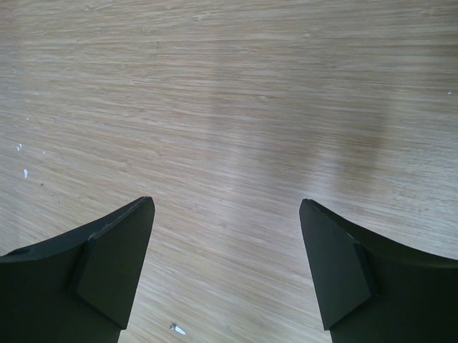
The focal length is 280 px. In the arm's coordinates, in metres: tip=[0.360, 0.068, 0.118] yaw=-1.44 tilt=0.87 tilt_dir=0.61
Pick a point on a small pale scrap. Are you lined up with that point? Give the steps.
Small pale scrap: pixel (174, 328)
Going straight down, the gripper lands at: (285, 179)
Offset right in the image ≈ -0.134 m
Offset up in the image ≈ -0.194 m
Image right, in the arm's axes = (cos(yaw), sin(yaw)) = (cos(-1.44), sin(-1.44)) = (0.130, -0.991)
Image up, in the arm's axes = (-sin(yaw), cos(yaw)) = (0.991, 0.130)
Move = offset right · image right + offset up · image up = -0.134 · (0.130, -0.991) + (-0.194) · (0.991, 0.130) = (-0.210, 0.108) m
Goal = tip + move = (0.360, 0.068) + (-0.210, 0.108) = (0.150, 0.176) m
Distance to move = √((-0.210)² + 0.108²) = 0.236 m
Lined up (within 0.02 m)? 0.236 ≥ 0.02, so no
